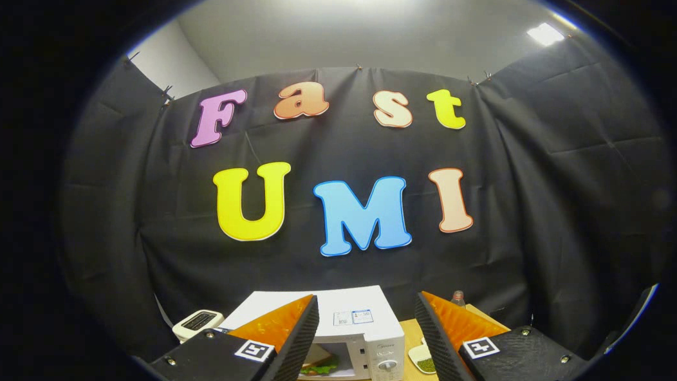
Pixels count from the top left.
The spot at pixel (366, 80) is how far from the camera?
Its depth is about 33.8 in.
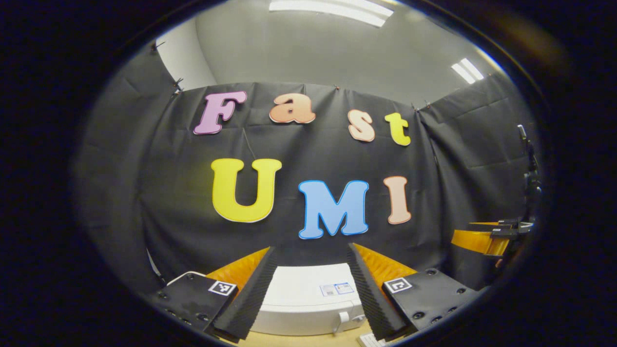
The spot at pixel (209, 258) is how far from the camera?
Its depth is about 20.4 in.
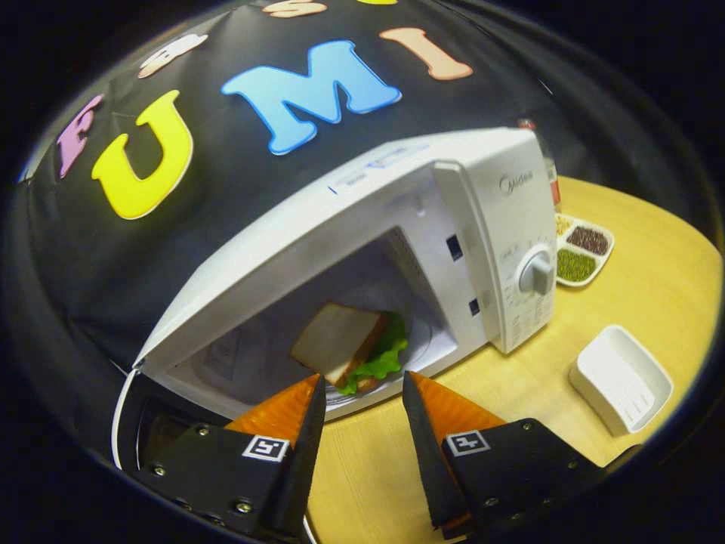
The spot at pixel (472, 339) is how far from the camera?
Its depth is about 9.4 in.
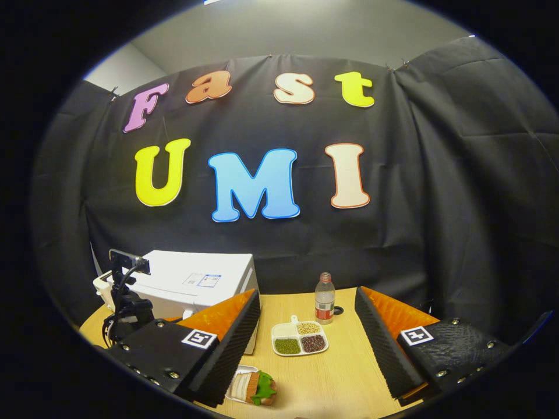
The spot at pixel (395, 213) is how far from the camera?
Its depth is about 26.6 in.
